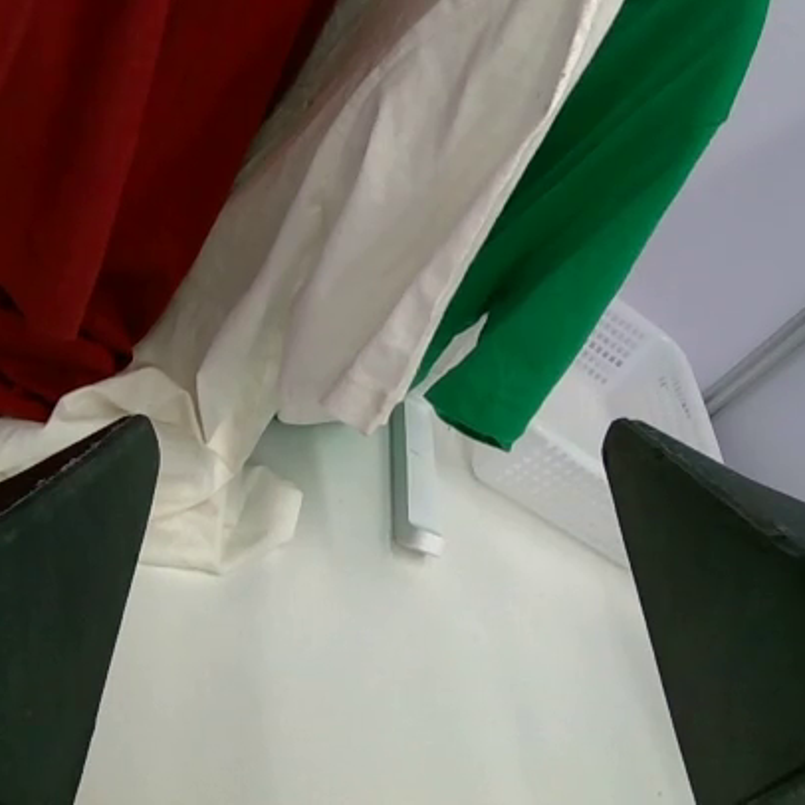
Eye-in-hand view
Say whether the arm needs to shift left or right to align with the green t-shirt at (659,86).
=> Right
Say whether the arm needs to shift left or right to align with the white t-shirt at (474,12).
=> Right
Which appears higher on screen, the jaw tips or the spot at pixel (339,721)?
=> The jaw tips
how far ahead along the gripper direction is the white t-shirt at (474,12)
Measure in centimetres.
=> 20.0 cm
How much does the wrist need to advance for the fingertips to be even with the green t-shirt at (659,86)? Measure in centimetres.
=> 24.0 cm
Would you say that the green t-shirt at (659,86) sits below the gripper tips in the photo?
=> No
